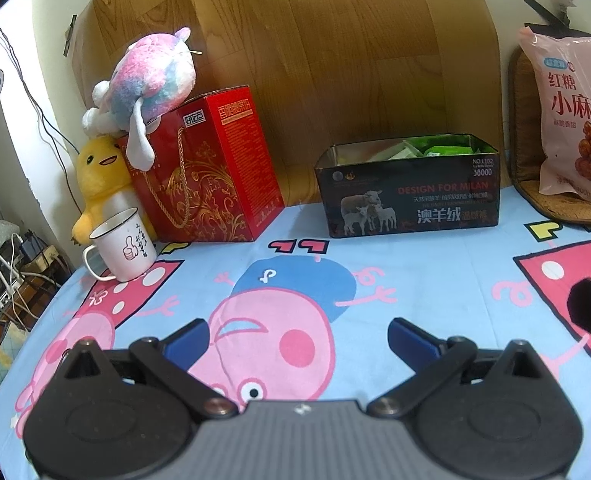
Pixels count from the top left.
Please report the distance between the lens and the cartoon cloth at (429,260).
I'd say 24.8 centimetres.
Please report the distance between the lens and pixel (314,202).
I'd say 43.6 centimetres.
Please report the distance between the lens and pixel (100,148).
I'd say 37.1 centimetres.
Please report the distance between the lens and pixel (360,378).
I'd say 17.0 centimetres.
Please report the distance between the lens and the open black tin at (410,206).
I'd say 28.2 centimetres.
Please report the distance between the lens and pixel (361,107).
I'd say 36.1 centimetres.
